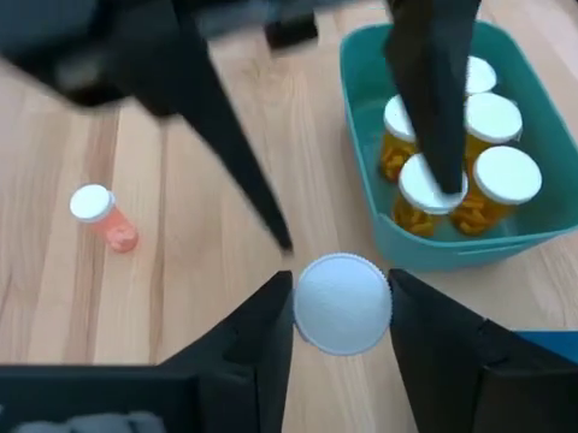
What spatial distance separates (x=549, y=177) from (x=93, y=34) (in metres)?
0.294

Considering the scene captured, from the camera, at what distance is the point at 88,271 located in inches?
12.02

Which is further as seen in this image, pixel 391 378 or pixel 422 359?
pixel 391 378

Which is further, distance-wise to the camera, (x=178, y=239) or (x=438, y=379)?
(x=178, y=239)

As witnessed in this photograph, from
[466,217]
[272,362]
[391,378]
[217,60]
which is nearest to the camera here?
[272,362]

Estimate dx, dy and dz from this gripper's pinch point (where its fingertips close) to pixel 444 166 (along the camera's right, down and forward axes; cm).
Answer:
(3.9, -3.6, 2.2)

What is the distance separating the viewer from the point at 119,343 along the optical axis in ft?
0.915

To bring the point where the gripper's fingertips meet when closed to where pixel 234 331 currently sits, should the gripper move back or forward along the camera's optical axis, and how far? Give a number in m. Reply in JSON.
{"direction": "back", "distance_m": 0.040}

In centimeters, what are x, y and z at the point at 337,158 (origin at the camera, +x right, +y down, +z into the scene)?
(4.5, -5.3, 35.3)

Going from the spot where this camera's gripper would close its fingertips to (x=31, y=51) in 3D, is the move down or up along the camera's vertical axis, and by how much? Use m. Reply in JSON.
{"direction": "up", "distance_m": 0.062}

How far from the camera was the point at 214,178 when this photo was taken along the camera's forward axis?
0.344 metres

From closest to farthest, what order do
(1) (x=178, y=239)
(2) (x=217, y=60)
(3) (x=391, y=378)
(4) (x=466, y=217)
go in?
(3) (x=391, y=378), (4) (x=466, y=217), (1) (x=178, y=239), (2) (x=217, y=60)

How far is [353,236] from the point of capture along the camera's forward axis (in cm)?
31.6

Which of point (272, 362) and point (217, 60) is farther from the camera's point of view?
point (217, 60)

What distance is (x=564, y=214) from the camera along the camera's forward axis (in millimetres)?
255

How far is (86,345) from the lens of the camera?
0.279m

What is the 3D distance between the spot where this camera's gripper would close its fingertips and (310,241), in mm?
206

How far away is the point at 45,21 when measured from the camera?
0.101 meters

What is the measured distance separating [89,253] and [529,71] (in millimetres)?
371

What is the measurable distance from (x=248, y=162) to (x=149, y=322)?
0.209 metres

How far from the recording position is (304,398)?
0.259 meters

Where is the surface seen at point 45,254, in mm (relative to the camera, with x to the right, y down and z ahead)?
(-193, 30, 312)

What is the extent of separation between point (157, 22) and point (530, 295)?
308 millimetres

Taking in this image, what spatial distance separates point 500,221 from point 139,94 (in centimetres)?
29.2

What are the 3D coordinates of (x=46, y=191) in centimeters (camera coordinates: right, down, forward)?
(-21.0, -2.1, 34.1)

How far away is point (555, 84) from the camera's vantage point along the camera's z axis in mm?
395

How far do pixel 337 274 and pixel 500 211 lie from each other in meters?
0.216
